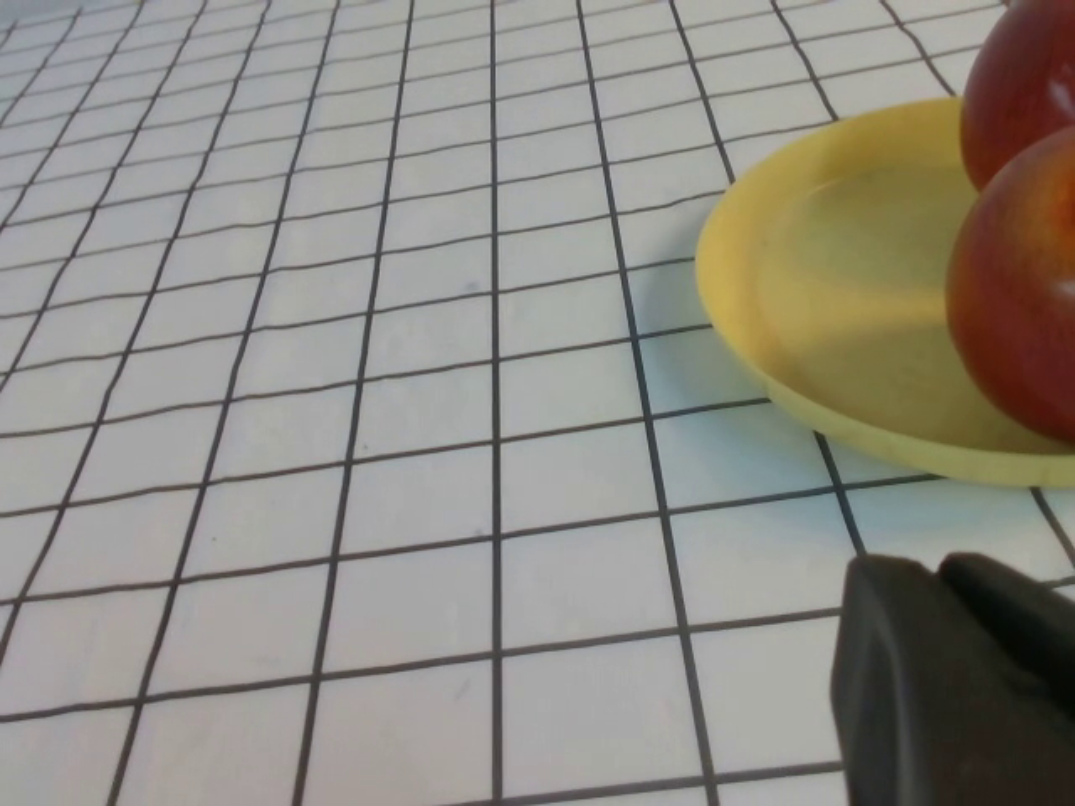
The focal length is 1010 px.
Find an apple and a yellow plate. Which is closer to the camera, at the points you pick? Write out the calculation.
Apple: at (1010, 294), depth ≈ 25.1 cm
Yellow plate: at (823, 252), depth ≈ 35.6 cm
Depths: 25.1 < 35.6
Closer: apple
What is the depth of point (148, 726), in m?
0.28
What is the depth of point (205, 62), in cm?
61.8
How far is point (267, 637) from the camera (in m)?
0.29
